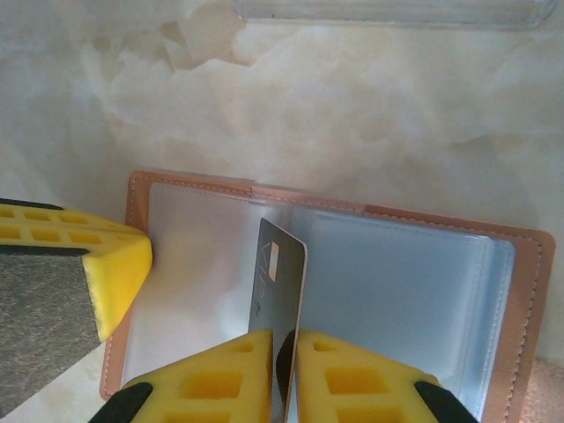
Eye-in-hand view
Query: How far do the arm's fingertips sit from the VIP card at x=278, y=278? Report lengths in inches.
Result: It's 0.7 in.
